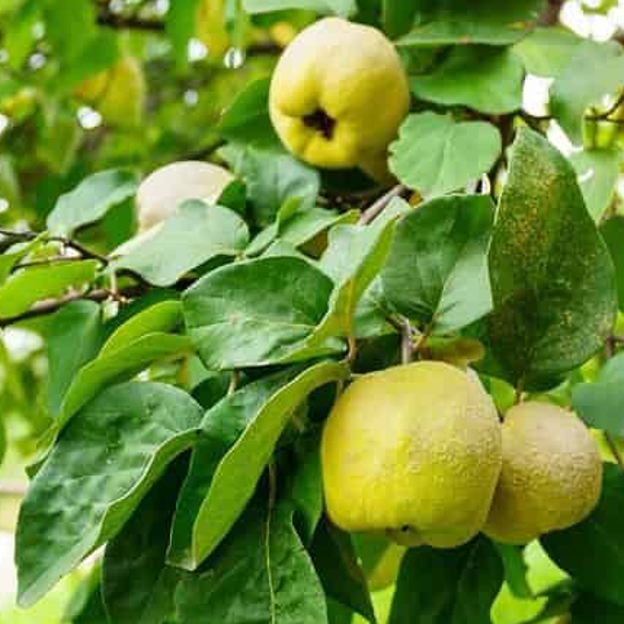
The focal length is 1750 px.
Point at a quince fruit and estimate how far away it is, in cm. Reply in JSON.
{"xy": [412, 454], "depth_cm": 69.8}
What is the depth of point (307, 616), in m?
0.708
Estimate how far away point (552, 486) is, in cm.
77.9
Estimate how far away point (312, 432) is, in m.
0.752
